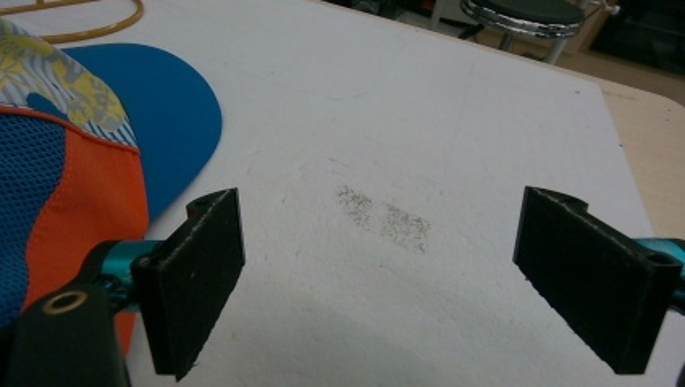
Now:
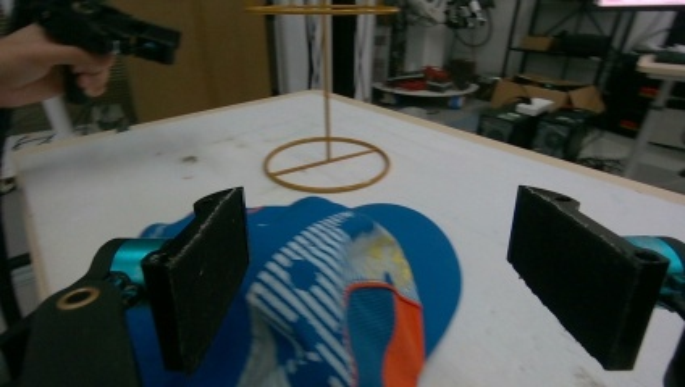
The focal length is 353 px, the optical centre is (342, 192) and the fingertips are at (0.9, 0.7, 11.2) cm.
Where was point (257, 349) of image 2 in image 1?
out of view
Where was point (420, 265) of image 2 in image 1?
[164, 112]
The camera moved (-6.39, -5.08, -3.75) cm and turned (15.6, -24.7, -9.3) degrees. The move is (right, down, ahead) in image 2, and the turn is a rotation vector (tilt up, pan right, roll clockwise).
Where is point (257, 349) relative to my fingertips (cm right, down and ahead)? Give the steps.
Match in image 1: out of view, so can't triangulate
Estimated depth ≈ 12.5 cm
Right of the camera = (x - centre x) * depth / focal length = (257 - 342) * 12.5 / 353 = -3.0 cm
Down from the camera = (y - centre y) * depth / focal length = (349 - 192) * 12.5 / 353 = 5.6 cm
Offset = (right, down, depth) - fingertips = (-3.0, 5.6, 12.5) - (0.9, 0.7, 11.2) = (-3.9, 4.9, 1.3) cm
Is that point where the fingertips would close? no
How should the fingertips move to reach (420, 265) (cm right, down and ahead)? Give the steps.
Match in image 1: (164, 112)
Lens distortion: small
With the camera's turn undone = (164, 112) rotated by (-15.6, 24.7, 9.3) degrees = (337, 201)
Parallax in x = 337 - 420 = -83 px
Pixels from centre = 337 - 342 = -5 px
Depth = (focal length * move right - pixels from centre * move ahead) / parallax = (353 * (-6.39) - (-5) * (-3.75)) / (-83) = (-2255.67 - 18.75) / (-83) = -2274.42 / (-83) = 27.4 cm
Right of the camera = (x - centre x) * depth / focal length = (420 - 342) * 27.4 / 353 = 6.1 cm
Down from the camera = (y - centre y) * depth / focal length = (265 - 192) * 27.4 / 353 = 5.7 cm
Offset = (right, down, depth) - fingertips = (6.1, 5.7, 27.4) - (0.9, 0.7, 11.2) = (5.2, 5.0, 16.2) cm
Is that point where the fingertips would close? no
